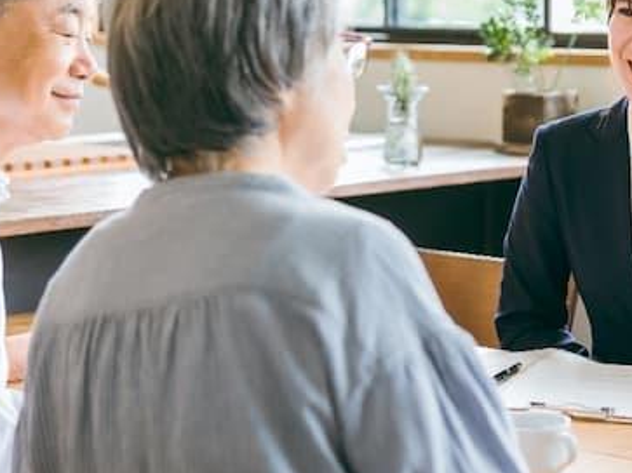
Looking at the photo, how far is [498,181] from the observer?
4.13 meters

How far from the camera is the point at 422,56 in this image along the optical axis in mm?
4488

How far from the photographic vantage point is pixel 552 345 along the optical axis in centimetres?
269

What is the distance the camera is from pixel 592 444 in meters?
2.05

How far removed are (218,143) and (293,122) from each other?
7 cm

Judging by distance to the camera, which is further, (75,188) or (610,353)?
(75,188)

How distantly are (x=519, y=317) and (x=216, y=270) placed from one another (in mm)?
1372

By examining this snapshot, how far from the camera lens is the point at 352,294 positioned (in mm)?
1407

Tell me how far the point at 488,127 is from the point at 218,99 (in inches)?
117

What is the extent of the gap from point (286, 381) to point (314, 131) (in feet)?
0.81

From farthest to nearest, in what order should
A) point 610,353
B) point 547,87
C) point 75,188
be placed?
point 547,87 → point 75,188 → point 610,353

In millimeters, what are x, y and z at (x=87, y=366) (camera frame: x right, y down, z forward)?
(-183, 104, 1503)

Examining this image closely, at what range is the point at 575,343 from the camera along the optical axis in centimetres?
270

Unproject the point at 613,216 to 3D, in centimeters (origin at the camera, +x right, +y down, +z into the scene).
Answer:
(43, -3, 269)

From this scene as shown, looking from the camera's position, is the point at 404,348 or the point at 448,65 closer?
the point at 404,348

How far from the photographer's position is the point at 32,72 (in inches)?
83.7

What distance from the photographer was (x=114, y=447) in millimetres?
1489

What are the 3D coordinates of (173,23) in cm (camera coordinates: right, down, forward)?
(-11, -17, 146)

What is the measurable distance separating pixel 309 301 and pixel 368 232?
8 cm

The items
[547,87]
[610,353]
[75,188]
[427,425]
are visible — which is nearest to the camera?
[427,425]

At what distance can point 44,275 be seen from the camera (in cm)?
326

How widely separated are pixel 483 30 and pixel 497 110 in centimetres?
22

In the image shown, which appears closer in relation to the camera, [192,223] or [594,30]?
[192,223]
